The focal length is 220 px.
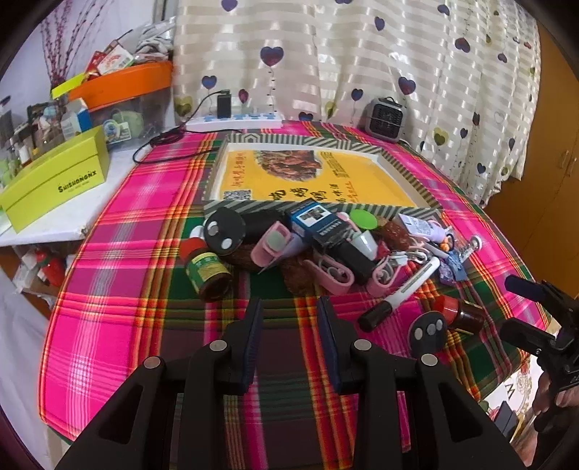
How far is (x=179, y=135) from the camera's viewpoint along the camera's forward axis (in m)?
0.458

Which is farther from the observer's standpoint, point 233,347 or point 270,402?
point 270,402

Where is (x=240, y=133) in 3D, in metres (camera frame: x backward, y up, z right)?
(-0.373, 0.210, -0.092)

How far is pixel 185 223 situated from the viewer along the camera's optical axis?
0.242 metres

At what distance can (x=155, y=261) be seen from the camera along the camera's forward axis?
0.654 feet

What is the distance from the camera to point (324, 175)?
0.339 m

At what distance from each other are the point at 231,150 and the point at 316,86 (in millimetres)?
362

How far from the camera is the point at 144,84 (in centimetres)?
32.1

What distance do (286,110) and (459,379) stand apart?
722mm

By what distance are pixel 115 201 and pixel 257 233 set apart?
25.6cm

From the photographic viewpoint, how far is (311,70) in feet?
1.563

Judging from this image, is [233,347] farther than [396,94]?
No

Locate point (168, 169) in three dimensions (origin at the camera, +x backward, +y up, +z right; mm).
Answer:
(-332, 133, -209)

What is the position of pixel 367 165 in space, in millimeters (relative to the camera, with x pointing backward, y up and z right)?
(-405, 160, 155)

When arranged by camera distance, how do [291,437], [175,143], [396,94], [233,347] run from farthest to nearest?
[396,94] > [175,143] > [291,437] > [233,347]

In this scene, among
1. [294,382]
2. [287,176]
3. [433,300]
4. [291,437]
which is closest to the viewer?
[291,437]

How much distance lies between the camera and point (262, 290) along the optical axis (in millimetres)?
192

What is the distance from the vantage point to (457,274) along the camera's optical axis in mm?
216

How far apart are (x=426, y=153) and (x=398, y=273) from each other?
771 millimetres

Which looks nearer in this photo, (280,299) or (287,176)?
(280,299)

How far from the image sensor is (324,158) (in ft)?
1.304

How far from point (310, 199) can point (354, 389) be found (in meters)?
0.180

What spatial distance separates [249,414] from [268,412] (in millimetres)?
13
